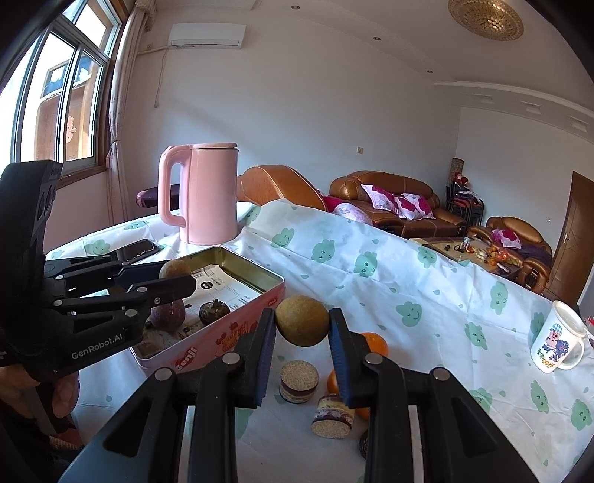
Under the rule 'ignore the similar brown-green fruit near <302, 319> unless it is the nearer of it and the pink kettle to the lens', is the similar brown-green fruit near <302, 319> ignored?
no
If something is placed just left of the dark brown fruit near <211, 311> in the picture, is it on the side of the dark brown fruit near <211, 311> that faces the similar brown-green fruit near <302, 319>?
no
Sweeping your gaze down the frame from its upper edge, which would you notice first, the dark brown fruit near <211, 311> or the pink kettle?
the pink kettle
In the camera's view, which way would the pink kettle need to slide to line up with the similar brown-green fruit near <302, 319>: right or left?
right
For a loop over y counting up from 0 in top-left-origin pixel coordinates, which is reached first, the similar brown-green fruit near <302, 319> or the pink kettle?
the pink kettle
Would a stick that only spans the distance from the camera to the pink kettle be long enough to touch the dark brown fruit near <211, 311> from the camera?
yes
